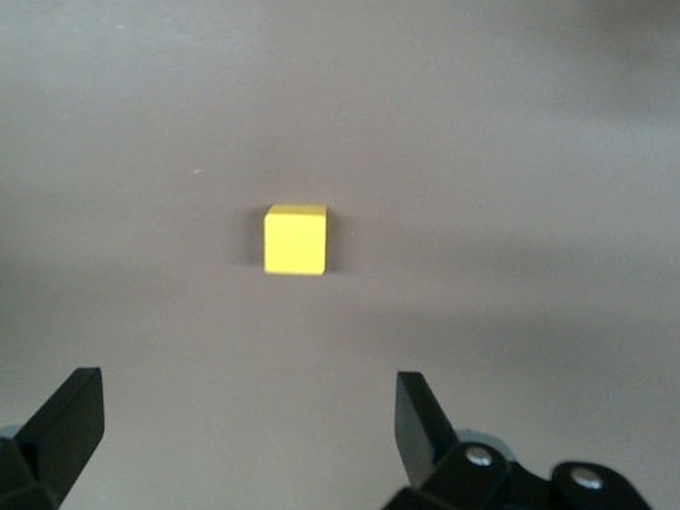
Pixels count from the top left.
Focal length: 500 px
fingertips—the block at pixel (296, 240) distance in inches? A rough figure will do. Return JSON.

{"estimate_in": 10}

